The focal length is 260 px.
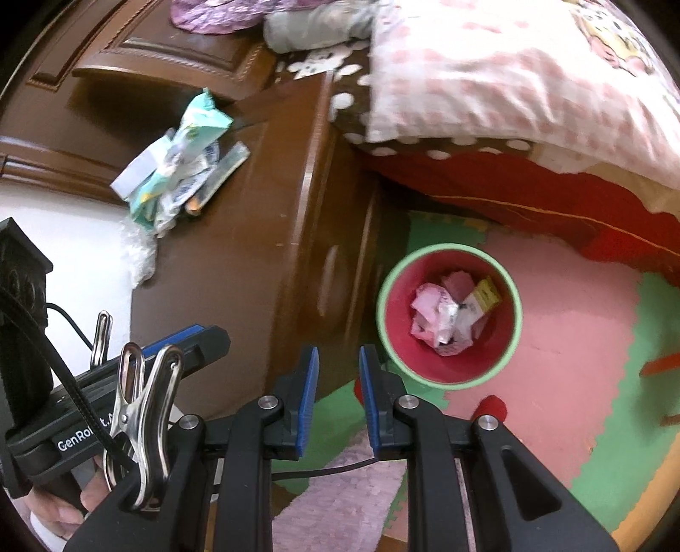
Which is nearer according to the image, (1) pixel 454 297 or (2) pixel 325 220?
(2) pixel 325 220

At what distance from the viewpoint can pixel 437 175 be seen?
390 mm

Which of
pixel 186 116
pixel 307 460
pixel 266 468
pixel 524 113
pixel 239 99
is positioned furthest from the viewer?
pixel 307 460

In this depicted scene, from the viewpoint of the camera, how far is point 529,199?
370 mm

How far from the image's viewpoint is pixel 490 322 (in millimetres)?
534

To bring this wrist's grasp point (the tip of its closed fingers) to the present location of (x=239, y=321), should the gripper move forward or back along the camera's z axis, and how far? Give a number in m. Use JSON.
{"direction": "forward", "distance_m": 0.112}

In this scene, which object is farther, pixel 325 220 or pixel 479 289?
pixel 479 289

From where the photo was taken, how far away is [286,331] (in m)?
0.23

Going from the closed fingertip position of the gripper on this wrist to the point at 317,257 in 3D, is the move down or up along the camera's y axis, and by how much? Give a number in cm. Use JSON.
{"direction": "up", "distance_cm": 7.0}

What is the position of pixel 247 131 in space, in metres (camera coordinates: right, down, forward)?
(-0.109, -0.184, 0.265)

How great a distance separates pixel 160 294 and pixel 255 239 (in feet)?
0.69

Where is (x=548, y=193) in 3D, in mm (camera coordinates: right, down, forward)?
(363, -157, 326)

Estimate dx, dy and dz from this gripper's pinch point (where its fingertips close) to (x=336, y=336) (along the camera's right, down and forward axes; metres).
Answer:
(-0.004, 0.044, 0.277)

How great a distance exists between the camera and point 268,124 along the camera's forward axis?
0.25 meters

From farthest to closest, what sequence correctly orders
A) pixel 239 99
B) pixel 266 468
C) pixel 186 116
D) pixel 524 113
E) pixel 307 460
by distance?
pixel 307 460
pixel 239 99
pixel 186 116
pixel 524 113
pixel 266 468

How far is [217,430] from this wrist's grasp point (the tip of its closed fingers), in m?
0.08

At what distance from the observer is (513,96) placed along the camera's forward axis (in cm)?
16.8

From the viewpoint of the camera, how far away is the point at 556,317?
0.51m

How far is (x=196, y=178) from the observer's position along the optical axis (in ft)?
0.90

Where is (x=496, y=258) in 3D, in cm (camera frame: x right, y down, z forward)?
(40.9, -6.7, 59.0)

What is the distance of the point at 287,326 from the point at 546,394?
0.71 metres

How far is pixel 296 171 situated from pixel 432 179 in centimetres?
28.1

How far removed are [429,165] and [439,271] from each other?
255mm

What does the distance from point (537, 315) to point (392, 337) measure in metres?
0.42

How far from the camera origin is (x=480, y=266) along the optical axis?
1.439 feet

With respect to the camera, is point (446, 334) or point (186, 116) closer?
point (186, 116)

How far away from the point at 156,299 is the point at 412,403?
0.39 meters
